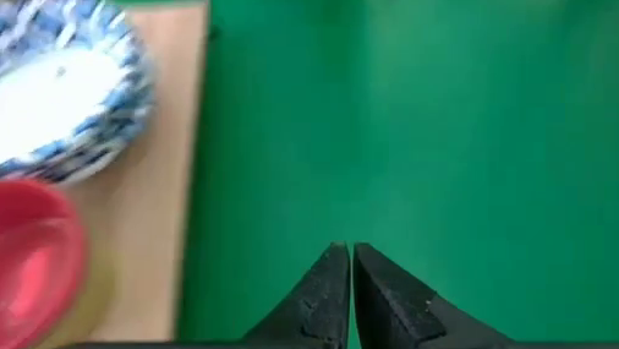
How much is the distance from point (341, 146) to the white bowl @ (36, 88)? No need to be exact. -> 285 millimeters
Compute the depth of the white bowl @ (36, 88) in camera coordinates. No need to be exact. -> 362 millimeters
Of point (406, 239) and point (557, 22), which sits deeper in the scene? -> Point (557, 22)
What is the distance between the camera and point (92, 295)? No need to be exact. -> 264 millimeters
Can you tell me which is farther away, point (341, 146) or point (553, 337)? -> Point (341, 146)
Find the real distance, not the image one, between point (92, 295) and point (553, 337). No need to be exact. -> 336 millimeters
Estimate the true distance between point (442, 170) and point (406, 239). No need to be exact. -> 76 millimeters
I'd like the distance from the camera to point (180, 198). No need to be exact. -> 324 millimeters
